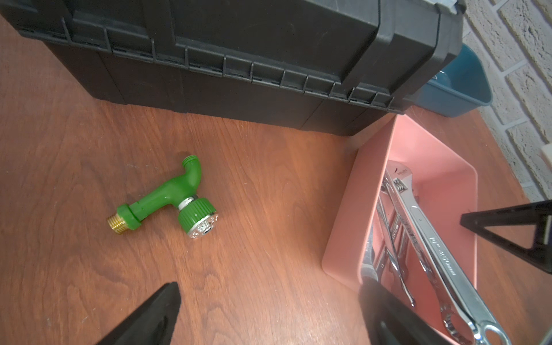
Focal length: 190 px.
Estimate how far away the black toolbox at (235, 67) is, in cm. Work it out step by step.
Physical size ≈ 38.4 cm
Edges: (66, 67), (442, 67)
Size in the image = 442 - 66 = 376 px
Distance from the camera = focal length · physical size / size in the image = 190 · 38.4 / 376 = 19.4 cm
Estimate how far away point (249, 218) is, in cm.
25.4
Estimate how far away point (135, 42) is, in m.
0.161
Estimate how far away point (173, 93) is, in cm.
22.7
